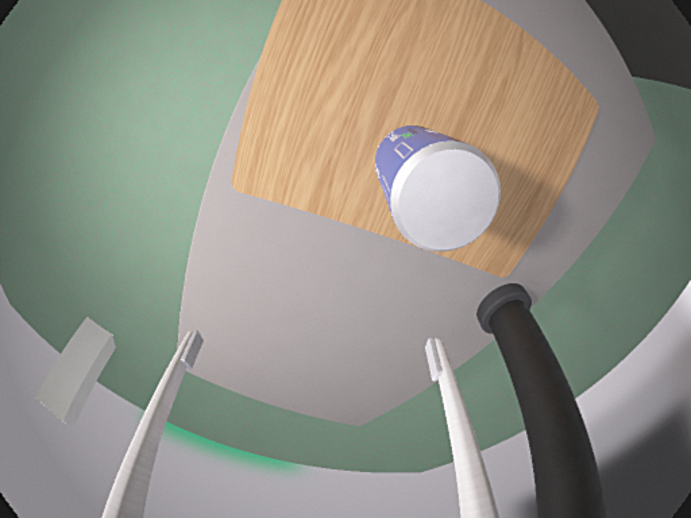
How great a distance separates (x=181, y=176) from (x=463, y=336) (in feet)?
3.413

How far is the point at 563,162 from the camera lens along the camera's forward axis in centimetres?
21.8

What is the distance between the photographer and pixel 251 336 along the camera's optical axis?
39.1 centimetres

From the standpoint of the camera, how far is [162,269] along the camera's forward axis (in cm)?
108.1

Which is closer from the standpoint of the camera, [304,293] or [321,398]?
[304,293]

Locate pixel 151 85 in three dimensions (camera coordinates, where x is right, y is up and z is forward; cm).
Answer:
(-71.5, 64.0, 61.3)

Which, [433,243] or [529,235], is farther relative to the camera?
[529,235]

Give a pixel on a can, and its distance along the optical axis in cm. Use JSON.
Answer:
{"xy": [436, 188], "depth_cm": 13.9}

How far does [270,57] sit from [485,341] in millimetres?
508

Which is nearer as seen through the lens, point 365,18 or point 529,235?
point 365,18

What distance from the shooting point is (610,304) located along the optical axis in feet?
4.069

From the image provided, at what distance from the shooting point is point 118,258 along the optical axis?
104.9cm

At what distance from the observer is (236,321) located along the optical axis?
0.372 metres

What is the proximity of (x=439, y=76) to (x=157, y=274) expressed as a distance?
142.7 cm

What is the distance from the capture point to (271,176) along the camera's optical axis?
245 millimetres

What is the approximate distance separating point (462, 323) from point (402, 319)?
3.97 inches

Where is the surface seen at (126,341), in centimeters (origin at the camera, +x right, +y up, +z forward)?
(-180.7, -68.4, 151.9)

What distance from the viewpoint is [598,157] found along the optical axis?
208 mm
